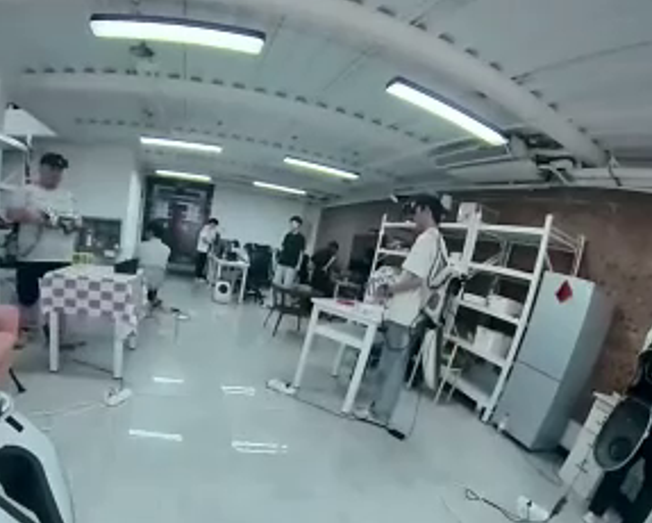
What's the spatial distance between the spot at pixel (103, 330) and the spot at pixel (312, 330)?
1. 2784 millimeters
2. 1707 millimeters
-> 1
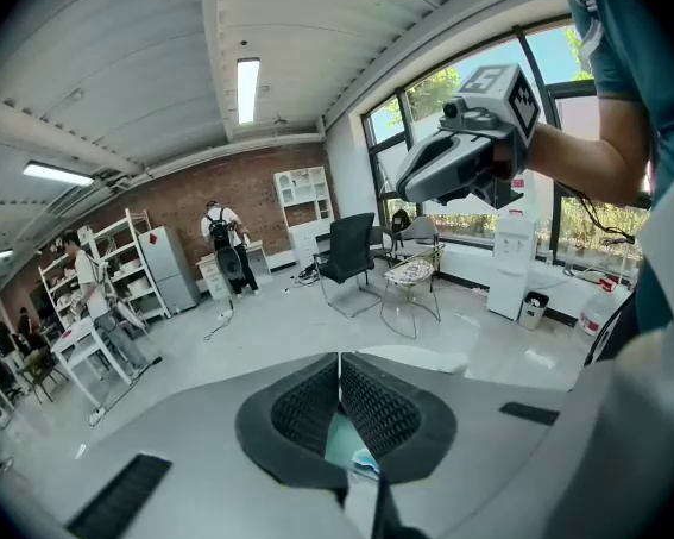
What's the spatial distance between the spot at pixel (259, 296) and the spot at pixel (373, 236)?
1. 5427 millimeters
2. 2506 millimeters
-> 2
